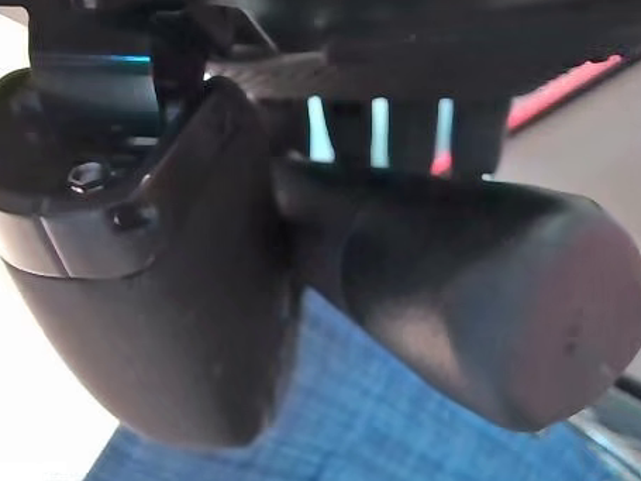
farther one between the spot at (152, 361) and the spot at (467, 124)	The spot at (467, 124).
